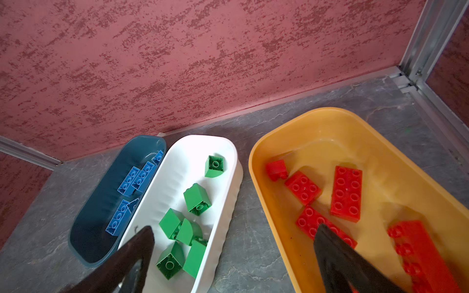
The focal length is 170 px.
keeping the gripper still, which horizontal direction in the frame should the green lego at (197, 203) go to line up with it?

right

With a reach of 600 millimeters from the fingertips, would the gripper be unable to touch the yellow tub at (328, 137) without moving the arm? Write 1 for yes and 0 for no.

0

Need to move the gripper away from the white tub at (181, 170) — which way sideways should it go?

right

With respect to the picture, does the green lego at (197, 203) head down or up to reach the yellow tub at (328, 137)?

up

